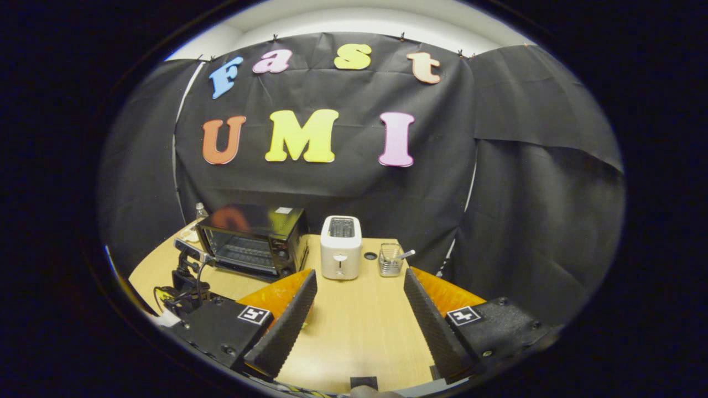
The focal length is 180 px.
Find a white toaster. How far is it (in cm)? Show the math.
Pixel: (340, 236)
Edge pixels: (321, 247), (361, 247)
Apparent span = 361 - 321 = 40 px
Physical span ≈ 11.2 cm
Depth = focal length · physical span / apparent span = 180 · 11.2 / 40 = 50.4 cm
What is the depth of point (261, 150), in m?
0.768
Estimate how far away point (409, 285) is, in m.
0.126
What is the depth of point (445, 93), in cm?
68.6
